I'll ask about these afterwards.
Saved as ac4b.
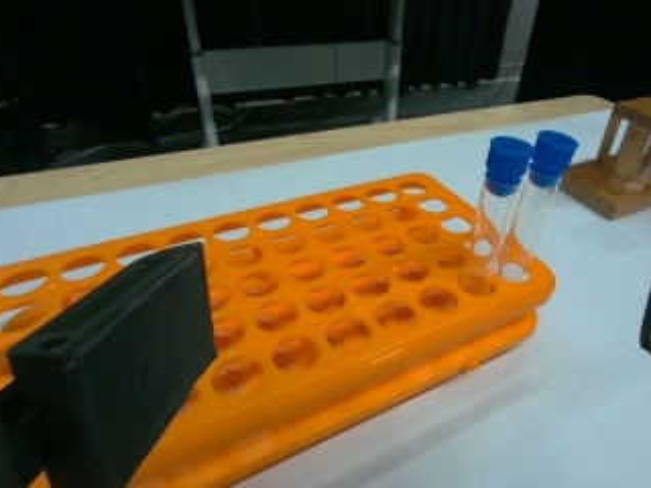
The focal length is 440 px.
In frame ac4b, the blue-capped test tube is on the right.
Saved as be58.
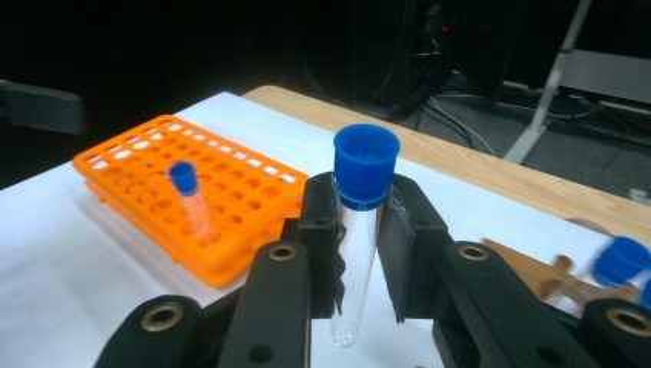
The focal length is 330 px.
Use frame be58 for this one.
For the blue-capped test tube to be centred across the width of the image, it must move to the right.
